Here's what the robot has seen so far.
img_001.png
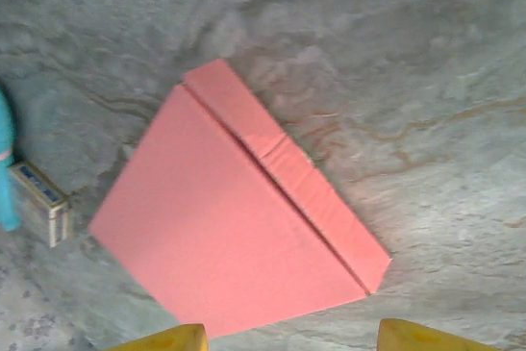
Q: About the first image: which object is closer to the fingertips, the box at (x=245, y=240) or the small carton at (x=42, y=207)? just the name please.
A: the box
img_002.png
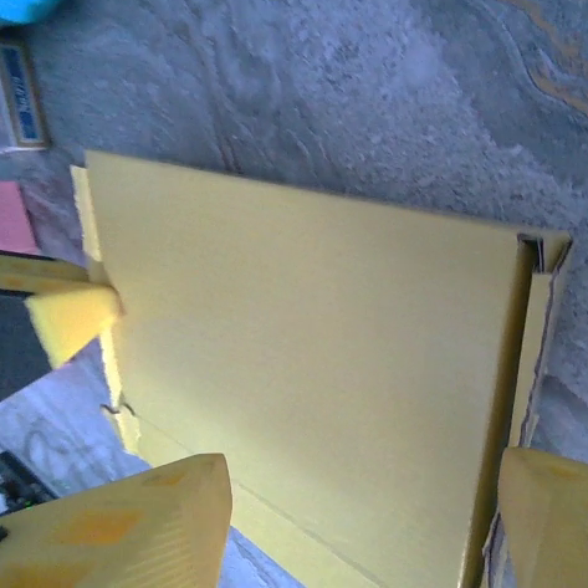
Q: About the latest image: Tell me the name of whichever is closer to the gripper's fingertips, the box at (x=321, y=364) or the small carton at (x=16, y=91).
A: the box
